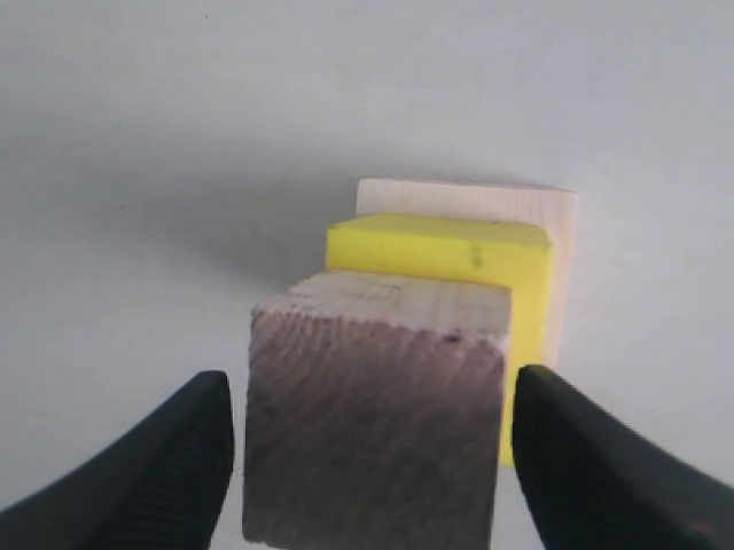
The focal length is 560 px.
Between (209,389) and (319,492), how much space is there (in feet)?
0.094

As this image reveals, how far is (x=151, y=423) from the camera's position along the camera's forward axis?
0.094 m

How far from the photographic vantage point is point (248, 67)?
1.003 ft

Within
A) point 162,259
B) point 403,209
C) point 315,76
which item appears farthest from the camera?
point 162,259

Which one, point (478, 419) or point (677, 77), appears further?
point (677, 77)

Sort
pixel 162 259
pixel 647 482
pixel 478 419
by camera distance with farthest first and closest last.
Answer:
1. pixel 162 259
2. pixel 478 419
3. pixel 647 482

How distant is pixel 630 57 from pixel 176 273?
0.866 feet

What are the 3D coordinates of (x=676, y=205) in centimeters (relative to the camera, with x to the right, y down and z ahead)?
(14.1, -2.2, 25.9)

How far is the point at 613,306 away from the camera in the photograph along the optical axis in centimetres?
27.2

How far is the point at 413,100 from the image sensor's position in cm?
28.4

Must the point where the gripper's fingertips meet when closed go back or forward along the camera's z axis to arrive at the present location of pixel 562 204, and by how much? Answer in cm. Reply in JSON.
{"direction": "forward", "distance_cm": 7.7}

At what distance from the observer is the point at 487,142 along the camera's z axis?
10.92 inches

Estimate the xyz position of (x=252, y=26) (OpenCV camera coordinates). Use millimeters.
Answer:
(-59, -120, 302)

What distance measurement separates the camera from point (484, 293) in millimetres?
137

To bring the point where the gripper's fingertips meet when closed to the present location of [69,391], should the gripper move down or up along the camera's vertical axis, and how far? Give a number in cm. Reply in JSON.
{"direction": "down", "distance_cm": 5.6}

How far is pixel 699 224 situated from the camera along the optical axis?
0.844 feet

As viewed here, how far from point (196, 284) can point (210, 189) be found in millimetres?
57

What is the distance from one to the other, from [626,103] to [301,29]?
0.163m

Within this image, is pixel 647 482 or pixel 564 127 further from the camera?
pixel 564 127

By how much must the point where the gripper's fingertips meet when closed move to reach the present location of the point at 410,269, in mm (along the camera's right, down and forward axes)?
(11, -29, 34)

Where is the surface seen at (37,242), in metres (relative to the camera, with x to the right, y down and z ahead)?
(-0.207, -0.007, 0.361)

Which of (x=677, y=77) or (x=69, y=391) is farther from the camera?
(x=69, y=391)

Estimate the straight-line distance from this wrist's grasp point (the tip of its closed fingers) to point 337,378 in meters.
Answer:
0.019

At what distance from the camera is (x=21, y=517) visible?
68 mm

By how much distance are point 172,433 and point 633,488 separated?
0.067 m

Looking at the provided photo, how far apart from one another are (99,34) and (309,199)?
0.157m

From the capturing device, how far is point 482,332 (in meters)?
0.103
